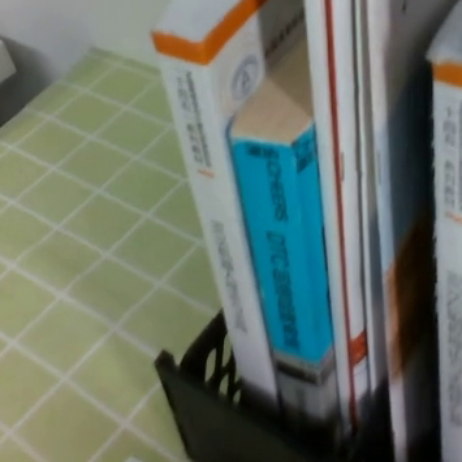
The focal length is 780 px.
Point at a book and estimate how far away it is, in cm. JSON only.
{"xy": [272, 130], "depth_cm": 23.6}
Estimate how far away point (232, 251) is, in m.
0.282
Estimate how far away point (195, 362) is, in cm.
34.3
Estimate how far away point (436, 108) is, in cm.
20.3
